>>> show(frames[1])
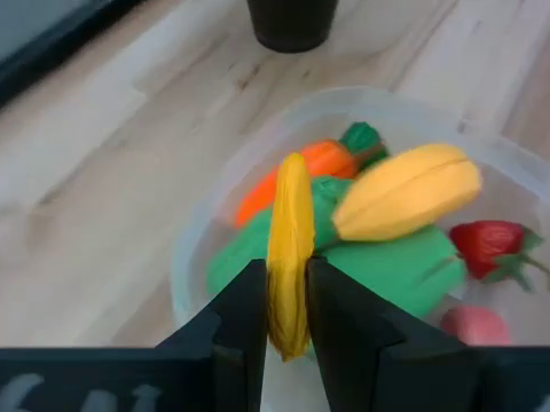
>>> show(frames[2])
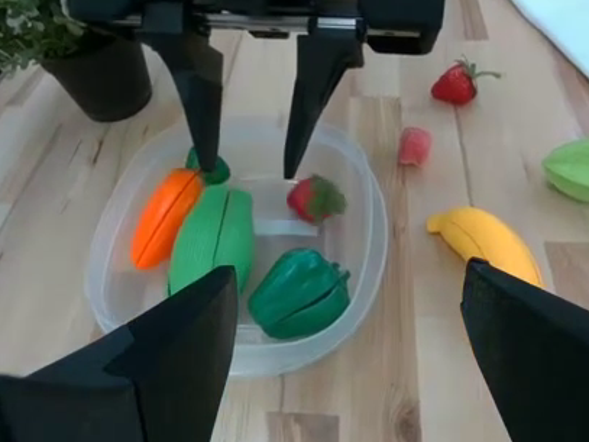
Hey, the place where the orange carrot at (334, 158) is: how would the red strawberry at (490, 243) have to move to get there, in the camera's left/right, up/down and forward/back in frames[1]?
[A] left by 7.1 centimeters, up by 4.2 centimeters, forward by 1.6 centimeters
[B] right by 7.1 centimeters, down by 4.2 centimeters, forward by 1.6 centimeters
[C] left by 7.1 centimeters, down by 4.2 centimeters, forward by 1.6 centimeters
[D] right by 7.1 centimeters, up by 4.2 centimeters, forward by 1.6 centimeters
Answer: A
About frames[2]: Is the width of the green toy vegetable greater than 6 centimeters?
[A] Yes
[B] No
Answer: B
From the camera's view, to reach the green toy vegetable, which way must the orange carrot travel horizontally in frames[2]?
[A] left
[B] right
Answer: B
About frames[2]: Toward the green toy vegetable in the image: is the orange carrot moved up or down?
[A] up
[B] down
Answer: B
